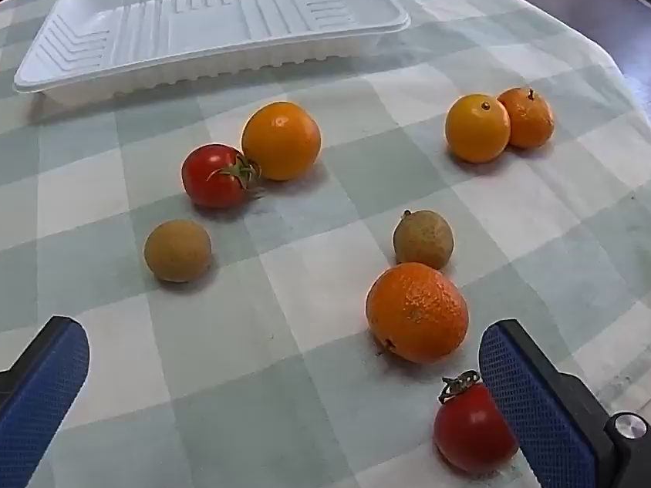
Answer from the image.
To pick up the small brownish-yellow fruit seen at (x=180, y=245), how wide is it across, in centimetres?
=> Around 3.2 centimetres, I'd say.
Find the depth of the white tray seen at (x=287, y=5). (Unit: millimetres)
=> Depth: 422 millimetres.
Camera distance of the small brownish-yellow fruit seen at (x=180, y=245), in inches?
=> It's 8.3 inches away.
